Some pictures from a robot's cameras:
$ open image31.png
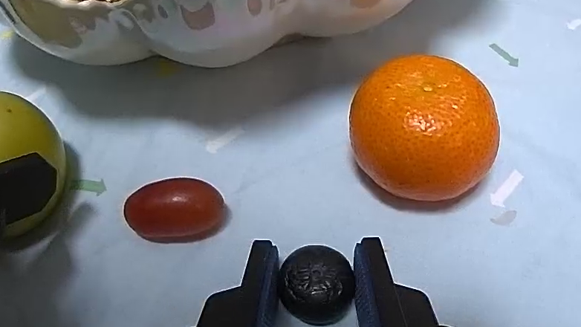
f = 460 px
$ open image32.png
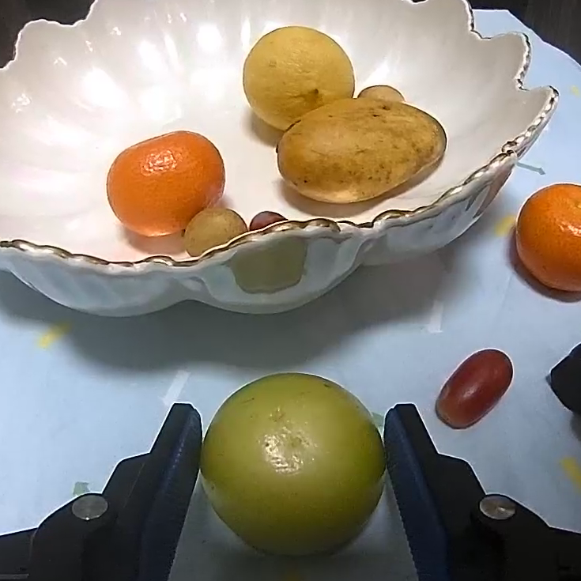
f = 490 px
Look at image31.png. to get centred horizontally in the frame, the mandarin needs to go left.
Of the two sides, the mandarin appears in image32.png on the left.
